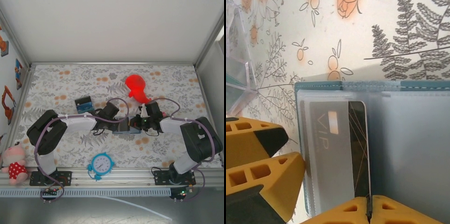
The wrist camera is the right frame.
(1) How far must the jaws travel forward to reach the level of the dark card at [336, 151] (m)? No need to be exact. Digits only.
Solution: 0.03
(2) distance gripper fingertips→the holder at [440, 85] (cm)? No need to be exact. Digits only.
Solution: 6
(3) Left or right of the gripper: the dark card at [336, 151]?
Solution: left
